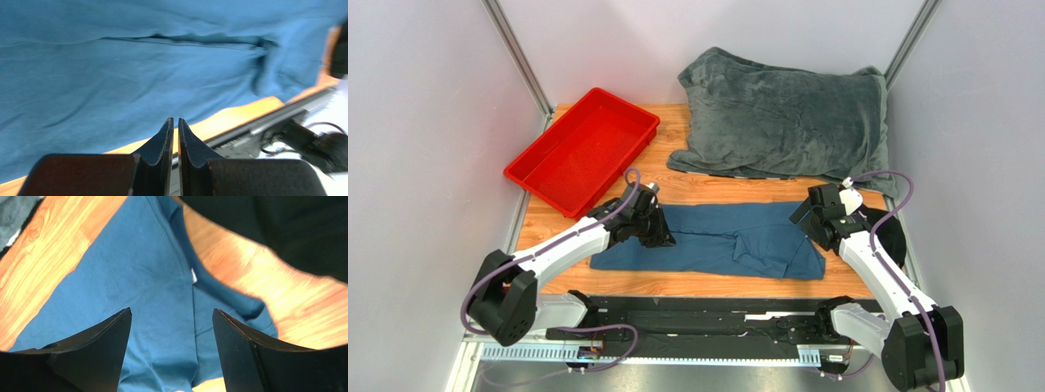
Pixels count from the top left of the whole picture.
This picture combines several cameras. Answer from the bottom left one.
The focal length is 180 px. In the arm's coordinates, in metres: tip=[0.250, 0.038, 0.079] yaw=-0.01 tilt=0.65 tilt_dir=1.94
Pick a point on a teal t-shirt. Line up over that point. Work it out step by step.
Teal t-shirt: at (139, 269)
Where the gripper would land: (184, 295)
Gap right in the image ≈ -0.059 m
Gap up in the image ≈ 0.026 m
Image right, in the arm's axes = (cos(yaw), sin(yaw)) = (cos(-0.01), sin(-0.01)) = (1.000, -0.010)
Image up, in the arm's axes = (-sin(yaw), cos(yaw)) = (0.010, 1.000)
Move = gap right × image right + gap up × image up = -0.059 × (1.000, -0.010) + 0.026 × (0.010, 1.000) = (-0.059, 0.027) m
New position = tip + move = (0.250, 0.038) + (-0.059, 0.027) = (0.191, 0.065) m
Length of the move = √((-0.059)² + 0.027²) = 0.065 m
Lined up to begin with (within 0.02 m)? 0.065 ≥ 0.02, so no
